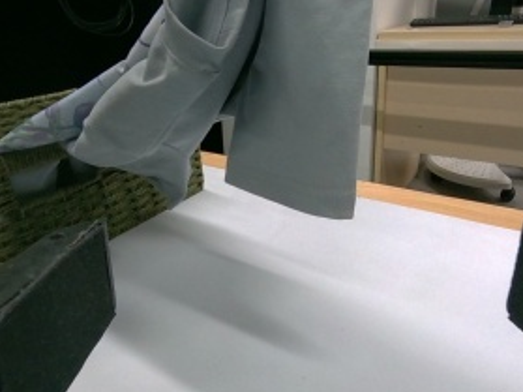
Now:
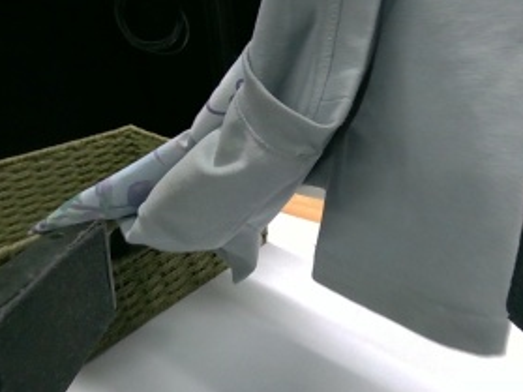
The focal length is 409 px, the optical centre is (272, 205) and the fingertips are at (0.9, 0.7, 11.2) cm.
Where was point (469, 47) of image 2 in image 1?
out of view
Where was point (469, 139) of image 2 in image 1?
[323, 63]
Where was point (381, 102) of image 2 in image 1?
[271, 41]
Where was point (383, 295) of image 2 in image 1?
[274, 186]
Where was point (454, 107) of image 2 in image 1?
[313, 41]
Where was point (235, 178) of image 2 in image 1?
[158, 88]
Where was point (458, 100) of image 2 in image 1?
[315, 35]
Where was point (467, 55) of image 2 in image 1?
[320, 4]
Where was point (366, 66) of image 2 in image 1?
[257, 12]
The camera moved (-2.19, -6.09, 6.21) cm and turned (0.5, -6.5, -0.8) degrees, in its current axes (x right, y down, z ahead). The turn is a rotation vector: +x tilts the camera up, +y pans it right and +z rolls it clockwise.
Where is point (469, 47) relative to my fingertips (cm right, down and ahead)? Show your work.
Same point in image 1: out of view, so can't triangulate
Depth ≈ 16.9 cm
Right of the camera = (x - centre x) * depth / focal length = (469 - 272) * 16.9 / 409 = 8.1 cm
Down from the camera = (y - centre y) * depth / focal length = (47 - 205) * 16.9 / 409 = -6.5 cm
From the fingertips = (right, down, depth) - fingertips = (8.1, -6.5, 16.9) - (0.9, 0.7, 11.2) = (7.2, -7.2, 5.7) cm
Between the fingers? no
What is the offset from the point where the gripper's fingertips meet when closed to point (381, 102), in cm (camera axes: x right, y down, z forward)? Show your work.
Same point in image 1: (271, 41)
Lens distortion: small
With the camera's turn undone = (271, 41) rotated by (-0.5, 6.5, 0.8) degrees = (320, 44)
Disparity in x = 320 - 381 = -61 px
Pixels from centre = 320 - 272 = 48 px
Depth = (focal length * move right - pixels from centre * move ahead) / disparity = (409 * (-2.19) - 48 * 6.21) / (-61) = (-895.71 - 298.08) / (-61) = -1193.79 / (-61) = 19.6 cm
Right of the camera = (x - centre x) * depth / focal length = (381 - 272) * 19.6 / 409 = 5.2 cm
Down from the camera = (y - centre y) * depth / focal length = (102 - 205) * 19.6 / 409 = -4.9 cm
From the fingertips = (right, down, depth) - fingertips = (5.2, -4.9, 19.6) - (0.9, 0.7, 11.2) = (4.3, -5.6, 8.4) cm
Between the fingers? no
